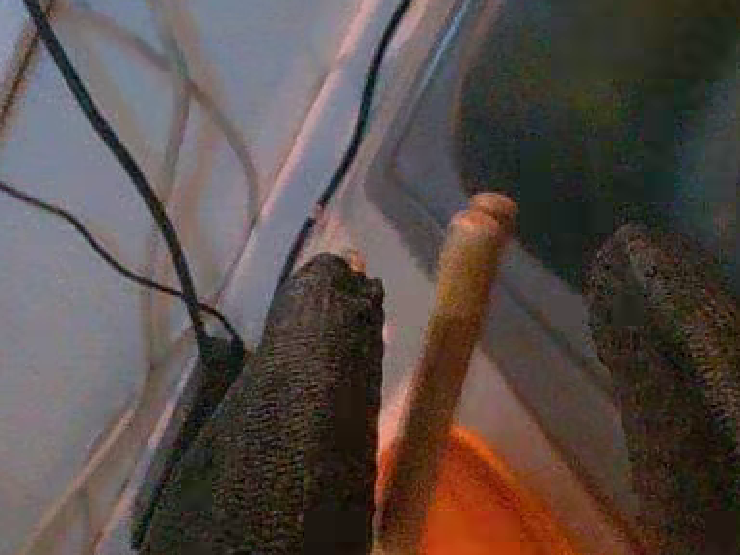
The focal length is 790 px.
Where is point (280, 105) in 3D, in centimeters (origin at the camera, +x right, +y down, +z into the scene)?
(-5.5, -10.6, 47.9)

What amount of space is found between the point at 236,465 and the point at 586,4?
1.248 feet

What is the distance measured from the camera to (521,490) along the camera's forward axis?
0.612 feet

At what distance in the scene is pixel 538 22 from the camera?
0.388m

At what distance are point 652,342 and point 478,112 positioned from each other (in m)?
0.308

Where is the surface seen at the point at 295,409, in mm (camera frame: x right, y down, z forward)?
(-6, 12, 71)

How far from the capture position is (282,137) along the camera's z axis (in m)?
0.487

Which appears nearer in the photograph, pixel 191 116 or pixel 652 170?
pixel 652 170

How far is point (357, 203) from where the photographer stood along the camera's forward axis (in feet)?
1.450

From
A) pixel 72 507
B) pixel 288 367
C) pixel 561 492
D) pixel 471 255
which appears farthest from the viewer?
pixel 72 507

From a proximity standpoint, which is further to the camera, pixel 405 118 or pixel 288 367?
pixel 405 118

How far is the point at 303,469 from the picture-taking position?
0.066 m

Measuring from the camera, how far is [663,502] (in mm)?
79

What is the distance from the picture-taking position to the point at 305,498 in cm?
6.4

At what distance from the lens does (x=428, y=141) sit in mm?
387

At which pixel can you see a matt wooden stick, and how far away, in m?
(432,407), 0.105 m

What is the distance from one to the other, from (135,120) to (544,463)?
0.343 m
